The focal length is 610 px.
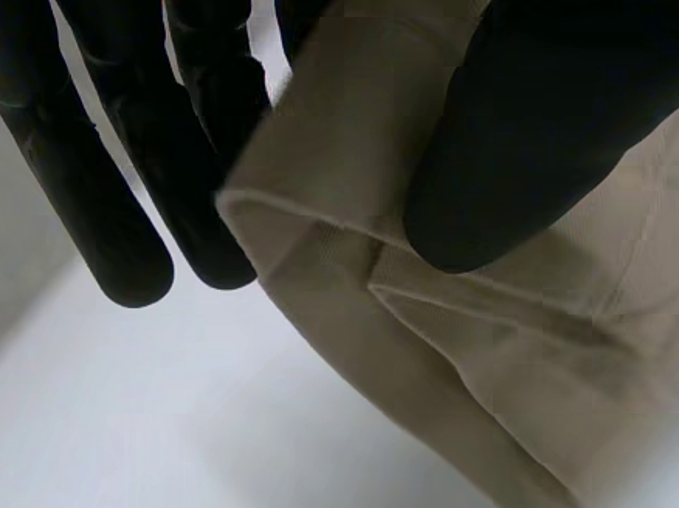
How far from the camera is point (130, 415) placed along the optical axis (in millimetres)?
405

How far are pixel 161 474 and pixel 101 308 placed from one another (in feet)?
0.814

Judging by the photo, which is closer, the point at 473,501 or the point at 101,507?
the point at 473,501

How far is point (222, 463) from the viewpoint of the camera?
1.064 feet

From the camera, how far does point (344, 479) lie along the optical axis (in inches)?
10.79

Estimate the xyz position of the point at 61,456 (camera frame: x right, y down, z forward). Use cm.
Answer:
(-20.3, 14.7, 42.0)

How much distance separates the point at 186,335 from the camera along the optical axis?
432mm

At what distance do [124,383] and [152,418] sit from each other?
62 mm

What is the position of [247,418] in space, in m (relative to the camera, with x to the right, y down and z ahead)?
(-0.052, 0.094, 0.337)

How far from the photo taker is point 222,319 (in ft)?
1.378

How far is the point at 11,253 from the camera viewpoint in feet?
2.064

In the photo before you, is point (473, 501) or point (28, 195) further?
point (28, 195)

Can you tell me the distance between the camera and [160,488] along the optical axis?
0.337 meters

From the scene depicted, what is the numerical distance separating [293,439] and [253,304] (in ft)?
0.403

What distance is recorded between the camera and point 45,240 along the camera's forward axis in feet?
2.133

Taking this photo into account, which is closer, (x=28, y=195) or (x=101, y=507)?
(x=101, y=507)

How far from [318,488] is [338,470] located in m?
0.013

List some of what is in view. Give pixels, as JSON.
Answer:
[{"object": "trousers", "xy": [495, 336]}]
